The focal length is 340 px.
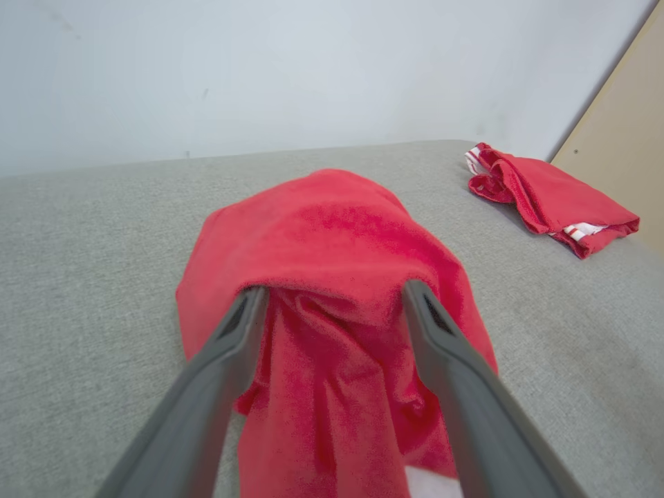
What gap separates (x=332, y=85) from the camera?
57.3 cm

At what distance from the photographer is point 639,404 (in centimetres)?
21.9

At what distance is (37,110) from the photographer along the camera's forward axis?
373 millimetres

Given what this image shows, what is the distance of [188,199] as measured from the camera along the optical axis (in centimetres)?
26.5

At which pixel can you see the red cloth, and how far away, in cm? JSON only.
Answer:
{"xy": [328, 222], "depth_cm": 11.6}

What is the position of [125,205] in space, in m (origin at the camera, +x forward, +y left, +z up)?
(0.244, 0.151, 0.031)

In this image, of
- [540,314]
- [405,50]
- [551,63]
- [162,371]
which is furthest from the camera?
[551,63]

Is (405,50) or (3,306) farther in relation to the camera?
(405,50)

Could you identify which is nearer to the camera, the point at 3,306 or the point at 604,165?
the point at 3,306

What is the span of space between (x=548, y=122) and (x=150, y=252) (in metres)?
1.238

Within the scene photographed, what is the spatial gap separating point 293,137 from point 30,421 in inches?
21.32

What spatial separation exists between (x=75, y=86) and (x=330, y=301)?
0.457 metres

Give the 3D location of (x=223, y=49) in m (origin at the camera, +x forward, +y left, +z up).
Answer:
(0.444, 0.145, 0.267)

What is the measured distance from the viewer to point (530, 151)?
3.697 ft

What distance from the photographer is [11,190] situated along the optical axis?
0.773 feet

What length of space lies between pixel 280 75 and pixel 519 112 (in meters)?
0.747

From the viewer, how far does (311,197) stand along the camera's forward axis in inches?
4.79

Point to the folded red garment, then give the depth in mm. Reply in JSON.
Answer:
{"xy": [549, 196], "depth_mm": 379}

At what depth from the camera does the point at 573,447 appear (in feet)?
0.605
